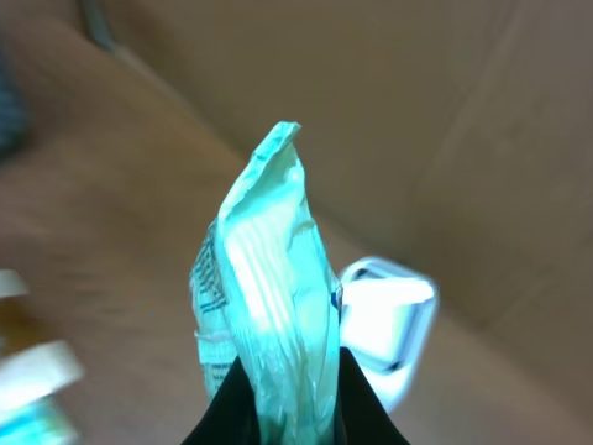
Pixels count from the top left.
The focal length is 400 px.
* **distant one of the point at [549, 338], the point at [32, 205]:** The point at [32, 205].
* **which farther the point at [496, 296] vs the point at [314, 213]:** The point at [314, 213].
* **the point at [563, 251] depth:** 33 cm.
* **depth at the point at [308, 147]:** 50 cm.
* **the point at [47, 267] z-depth:** 45 cm.
* **Euclidean distance the point at [47, 267] to the point at [563, 251]:** 52 cm.
